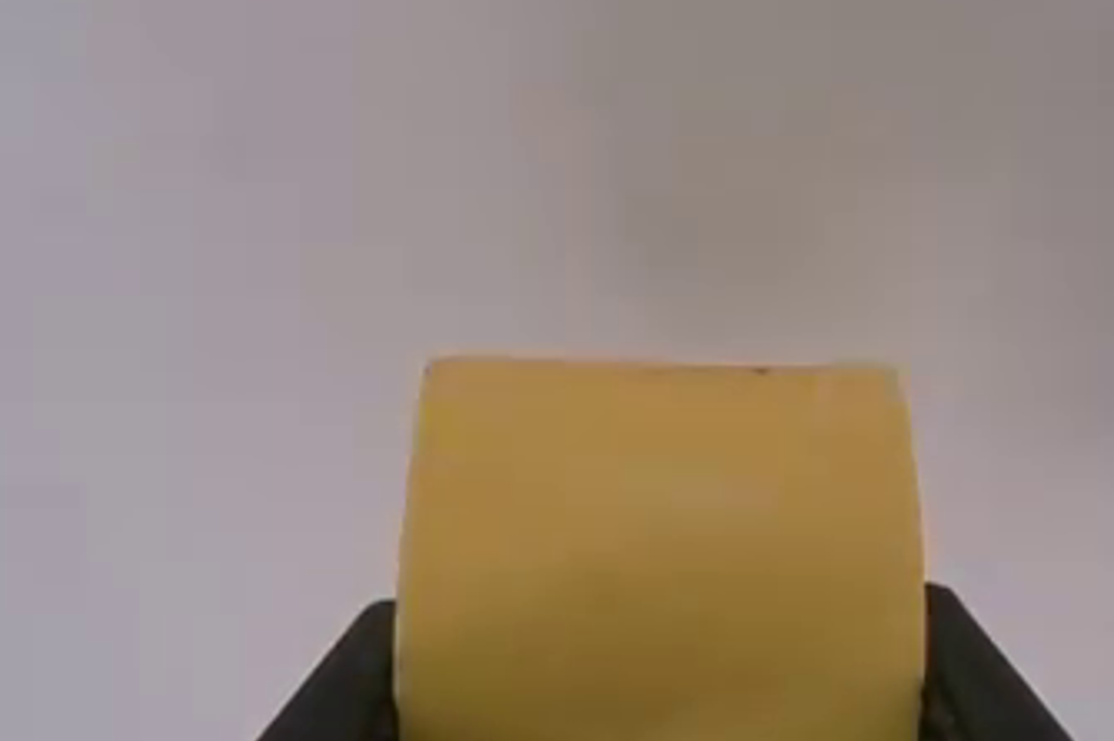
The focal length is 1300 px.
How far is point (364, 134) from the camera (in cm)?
14.4
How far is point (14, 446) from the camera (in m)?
0.17
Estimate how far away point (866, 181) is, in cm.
13.8
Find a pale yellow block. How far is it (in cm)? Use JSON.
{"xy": [660, 589], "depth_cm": 7.5}
